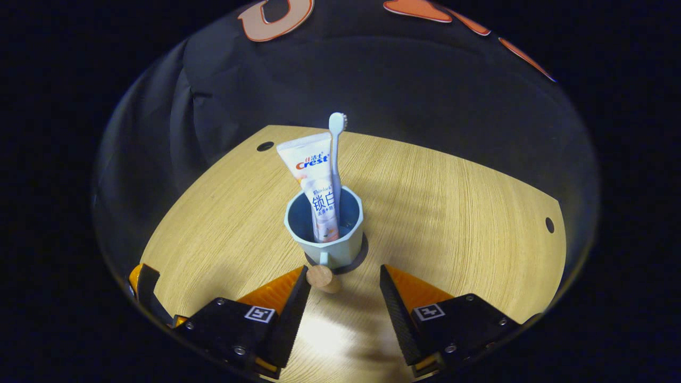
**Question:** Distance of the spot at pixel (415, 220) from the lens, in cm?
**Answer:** 26.6 cm

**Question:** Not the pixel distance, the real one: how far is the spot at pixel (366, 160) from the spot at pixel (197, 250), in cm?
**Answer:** 45.2 cm

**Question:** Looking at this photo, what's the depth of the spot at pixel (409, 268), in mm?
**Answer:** 221 mm

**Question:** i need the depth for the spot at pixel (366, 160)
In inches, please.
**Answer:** 14.5 in

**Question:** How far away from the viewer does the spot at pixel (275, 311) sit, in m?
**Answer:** 0.074 m

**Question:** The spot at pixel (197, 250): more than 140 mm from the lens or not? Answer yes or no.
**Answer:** Yes

